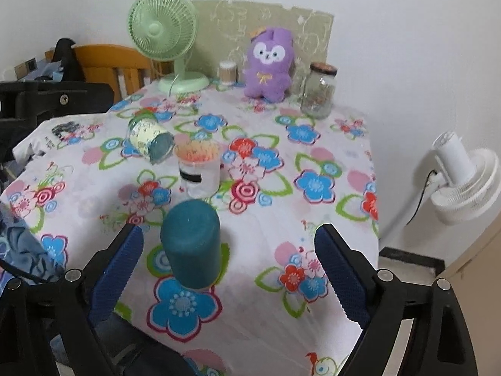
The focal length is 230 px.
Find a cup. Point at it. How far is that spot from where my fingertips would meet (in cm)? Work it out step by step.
Where the fingertips would meet: at (230, 227), depth ≈ 12.9 cm
Cup: at (193, 163), depth ≈ 32.0 cm
Forward = object depth - fingertip depth = 32.0 - 12.9 = 19.1 cm
Right of the fingertips ≈ -5.0 cm
Down from the fingertips ≈ -3.6 cm
Distance = √(forward² + right² + down²) = √(19.1² + (-5.0)² + (-3.6)²) = 20.1 cm
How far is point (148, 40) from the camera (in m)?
0.55
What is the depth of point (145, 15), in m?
0.51
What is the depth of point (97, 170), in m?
0.41
